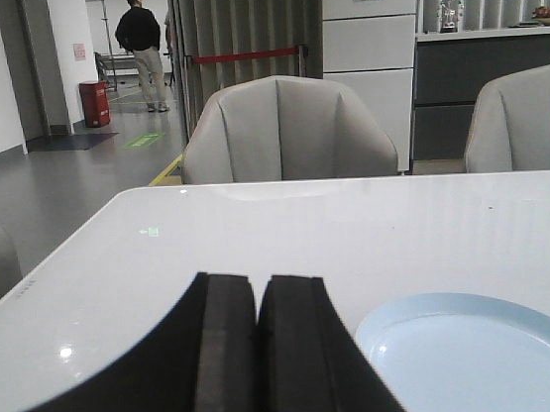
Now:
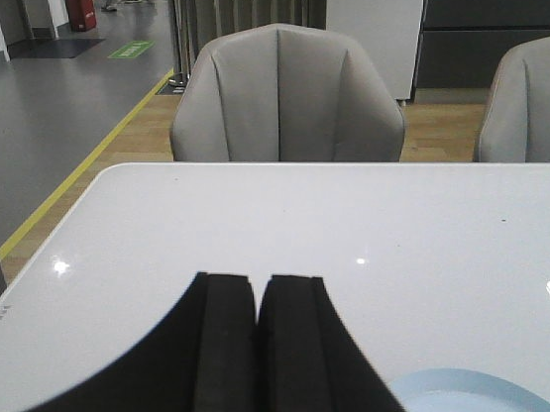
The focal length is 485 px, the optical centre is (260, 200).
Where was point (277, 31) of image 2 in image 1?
[276, 81]
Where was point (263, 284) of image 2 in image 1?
[268, 258]
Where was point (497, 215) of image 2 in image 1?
[485, 205]
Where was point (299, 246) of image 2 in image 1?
[302, 232]
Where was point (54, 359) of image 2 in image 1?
[75, 313]
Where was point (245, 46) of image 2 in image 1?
[248, 93]
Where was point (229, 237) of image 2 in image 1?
[236, 230]
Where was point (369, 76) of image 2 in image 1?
[361, 114]
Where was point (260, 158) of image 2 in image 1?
hidden
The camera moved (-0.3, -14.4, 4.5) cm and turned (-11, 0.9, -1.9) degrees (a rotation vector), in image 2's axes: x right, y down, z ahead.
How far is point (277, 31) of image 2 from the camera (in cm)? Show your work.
In image 1: (276, 81)
Lens distortion: small
Without the rotation = (276, 81) rotated by (11, -0.9, 1.9) degrees = (275, -23)
Shift in y = -23 - 31 = -54 px
Pixels from centre = -23 - 200 = -223 px
Depth = (focal length · move down - pixels from centre · move ahead) / shift = (485 · (-14.4) - (-223) · 4.5) / (-54) = (-6984 - (-1003.5)) / (-54) = -5980.5 / (-54) = 110.8 cm
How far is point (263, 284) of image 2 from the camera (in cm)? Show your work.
In image 1: (268, 258)
Lens distortion: small
Without the rotation = (268, 258) rotated by (11, -0.9, 1.9) degrees = (260, 165)
Shift in y = 165 - 284 = -119 px
Pixels from centre = 165 - 200 = -35 px
Depth = (focal length · move down - pixels from centre · move ahead) / shift = (485 · (-14.4) - (-35) · 4.5) / (-119) = (-6984 - (-157.5)) / (-119) = -6826.5 / (-119) = 57.4 cm
